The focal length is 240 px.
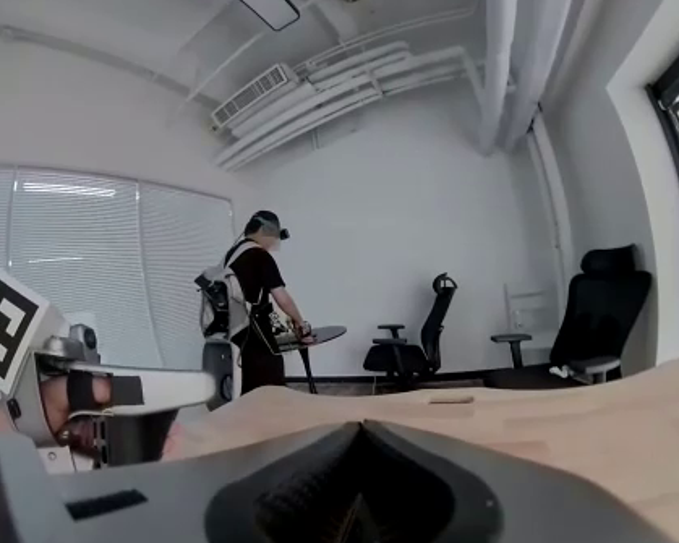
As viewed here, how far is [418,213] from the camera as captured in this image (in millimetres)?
2177

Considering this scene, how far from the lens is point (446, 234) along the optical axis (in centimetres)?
206.6

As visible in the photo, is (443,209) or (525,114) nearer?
(525,114)

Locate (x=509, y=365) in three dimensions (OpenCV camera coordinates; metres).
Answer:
(1.491, 0.799, 1.759)

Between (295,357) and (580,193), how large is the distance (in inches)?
118.07

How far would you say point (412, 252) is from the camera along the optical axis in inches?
86.34

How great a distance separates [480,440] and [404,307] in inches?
75.05

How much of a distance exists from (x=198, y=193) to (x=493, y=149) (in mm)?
2950

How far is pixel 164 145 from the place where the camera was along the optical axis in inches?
86.12

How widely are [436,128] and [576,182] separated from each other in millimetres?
1323

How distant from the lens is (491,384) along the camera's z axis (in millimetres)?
1011

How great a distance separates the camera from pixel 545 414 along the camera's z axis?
333mm

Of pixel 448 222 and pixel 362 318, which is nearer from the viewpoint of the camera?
pixel 448 222

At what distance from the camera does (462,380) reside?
1.920 m

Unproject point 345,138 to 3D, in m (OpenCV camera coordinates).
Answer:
(0.053, -1.436, 2.530)

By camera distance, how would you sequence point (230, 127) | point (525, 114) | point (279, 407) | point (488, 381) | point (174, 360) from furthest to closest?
point (230, 127)
point (174, 360)
point (525, 114)
point (488, 381)
point (279, 407)

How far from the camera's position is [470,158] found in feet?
6.469

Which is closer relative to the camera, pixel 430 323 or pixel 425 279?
pixel 430 323

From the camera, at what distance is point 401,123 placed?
7.438 ft

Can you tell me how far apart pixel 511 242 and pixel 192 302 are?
9.773 feet

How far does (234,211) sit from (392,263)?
2.078 meters

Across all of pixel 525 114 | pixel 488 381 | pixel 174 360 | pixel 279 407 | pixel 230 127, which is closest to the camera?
pixel 279 407

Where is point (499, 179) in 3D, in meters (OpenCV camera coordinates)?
(1.371, -0.843, 1.852)
